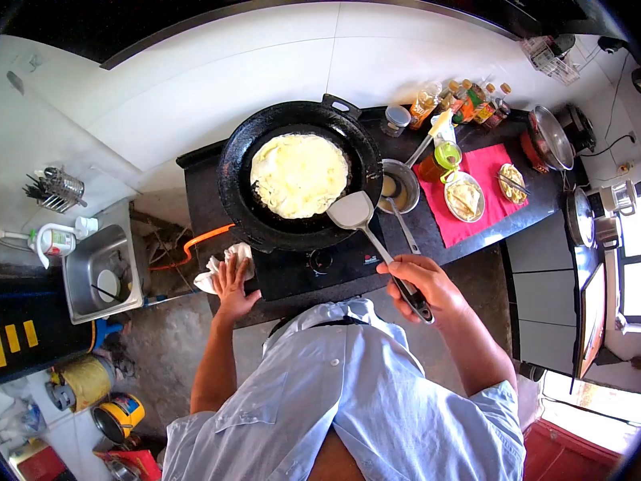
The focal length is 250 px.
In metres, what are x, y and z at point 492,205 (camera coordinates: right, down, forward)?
(0.643, -0.134, 0.752)

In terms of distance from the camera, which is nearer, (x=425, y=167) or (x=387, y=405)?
(x=387, y=405)

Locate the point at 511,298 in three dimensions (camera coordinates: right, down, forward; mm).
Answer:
(1505, 435, 1456)

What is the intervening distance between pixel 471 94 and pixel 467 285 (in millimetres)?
1371

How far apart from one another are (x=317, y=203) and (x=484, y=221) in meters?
0.622

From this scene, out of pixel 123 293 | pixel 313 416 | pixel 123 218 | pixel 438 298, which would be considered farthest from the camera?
pixel 123 293

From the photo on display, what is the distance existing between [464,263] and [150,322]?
7.244ft

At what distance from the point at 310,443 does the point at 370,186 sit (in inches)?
19.31

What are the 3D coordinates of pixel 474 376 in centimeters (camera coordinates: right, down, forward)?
(25.7, 22.0, 30.1)

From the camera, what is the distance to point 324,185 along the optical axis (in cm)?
55.9

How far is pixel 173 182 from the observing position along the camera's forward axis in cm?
78.9

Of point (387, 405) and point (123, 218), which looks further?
point (123, 218)

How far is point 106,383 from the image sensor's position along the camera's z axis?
0.927 metres

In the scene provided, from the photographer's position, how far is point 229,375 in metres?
0.440

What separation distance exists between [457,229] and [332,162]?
1.538 ft

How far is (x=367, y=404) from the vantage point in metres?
0.219

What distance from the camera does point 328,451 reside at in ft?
0.546

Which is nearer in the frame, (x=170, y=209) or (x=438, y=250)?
(x=438, y=250)

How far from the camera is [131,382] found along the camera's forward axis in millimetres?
1130

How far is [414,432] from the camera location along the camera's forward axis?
0.587 ft

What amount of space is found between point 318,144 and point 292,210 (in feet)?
0.588

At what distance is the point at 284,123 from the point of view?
1.835 ft

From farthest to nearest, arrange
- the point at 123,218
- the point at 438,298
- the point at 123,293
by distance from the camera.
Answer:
the point at 123,293 → the point at 123,218 → the point at 438,298
